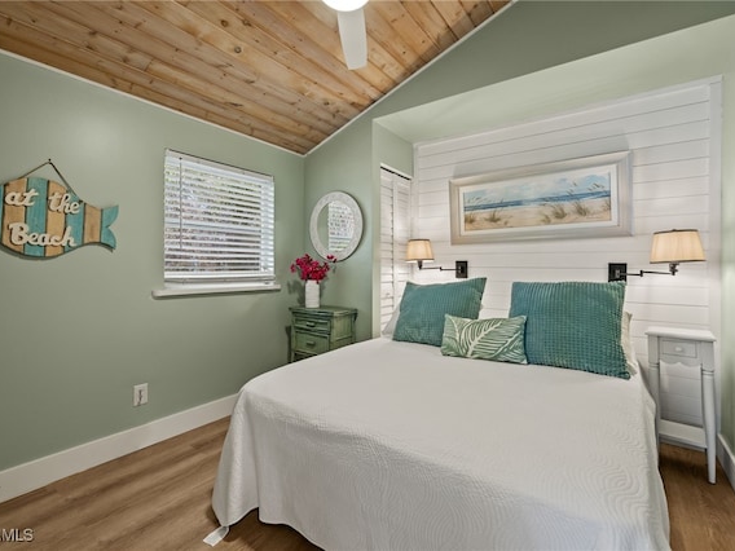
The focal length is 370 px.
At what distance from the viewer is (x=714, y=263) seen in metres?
2.37

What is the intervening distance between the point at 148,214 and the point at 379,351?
1757 mm

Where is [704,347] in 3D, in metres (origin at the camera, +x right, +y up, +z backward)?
(1.84, -0.39, -2.06)

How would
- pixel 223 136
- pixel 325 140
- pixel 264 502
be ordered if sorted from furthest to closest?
pixel 325 140 > pixel 223 136 > pixel 264 502

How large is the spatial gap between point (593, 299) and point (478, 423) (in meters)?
1.15

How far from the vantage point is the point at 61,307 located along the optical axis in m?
2.02

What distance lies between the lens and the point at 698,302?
2420mm

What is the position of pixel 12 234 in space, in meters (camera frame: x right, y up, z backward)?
(-1.80, 0.21, -1.82)

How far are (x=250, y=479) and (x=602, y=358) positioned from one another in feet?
5.67

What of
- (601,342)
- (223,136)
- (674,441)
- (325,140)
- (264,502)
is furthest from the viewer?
(325,140)

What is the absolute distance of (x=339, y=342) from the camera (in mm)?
2979

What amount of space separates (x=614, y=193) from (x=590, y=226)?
264 mm

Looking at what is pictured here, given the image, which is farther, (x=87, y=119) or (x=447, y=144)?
(x=447, y=144)

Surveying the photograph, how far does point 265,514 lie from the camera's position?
1.50 m

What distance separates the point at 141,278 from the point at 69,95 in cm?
110

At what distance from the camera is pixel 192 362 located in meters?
2.66

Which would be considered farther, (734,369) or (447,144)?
(447,144)

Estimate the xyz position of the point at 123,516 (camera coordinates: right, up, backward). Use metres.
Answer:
(-1.15, -1.14, -1.71)

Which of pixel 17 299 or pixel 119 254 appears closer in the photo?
pixel 17 299

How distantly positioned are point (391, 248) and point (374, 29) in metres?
1.67

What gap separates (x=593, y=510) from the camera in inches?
33.3

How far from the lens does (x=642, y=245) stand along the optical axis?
259 cm

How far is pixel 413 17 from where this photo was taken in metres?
2.35
